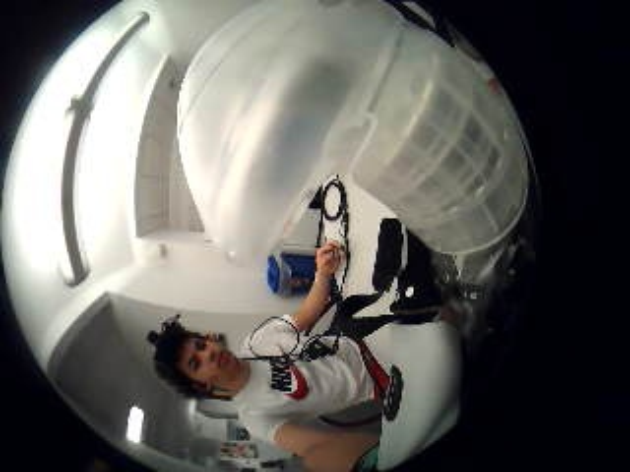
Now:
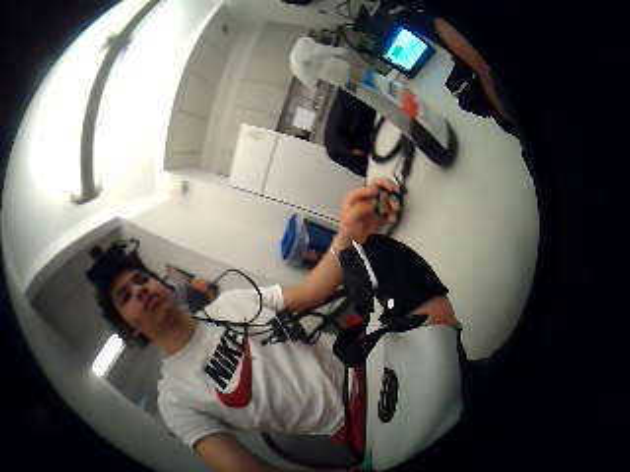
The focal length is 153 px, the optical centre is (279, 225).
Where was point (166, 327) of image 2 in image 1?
[235, 373]
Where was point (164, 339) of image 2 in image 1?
[235, 381]
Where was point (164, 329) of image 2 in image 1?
[234, 375]
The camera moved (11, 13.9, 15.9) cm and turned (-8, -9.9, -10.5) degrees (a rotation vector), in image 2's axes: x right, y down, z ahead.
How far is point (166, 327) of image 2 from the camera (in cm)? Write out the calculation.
Match in image 1: (235, 373)
Lens distortion: too large to triangulate
Depth by eye ≈ 25.1 cm
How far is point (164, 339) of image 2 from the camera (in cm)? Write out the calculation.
Match in image 1: (235, 381)
Lens distortion: too large to triangulate
Depth by eye ≈ 23.5 cm
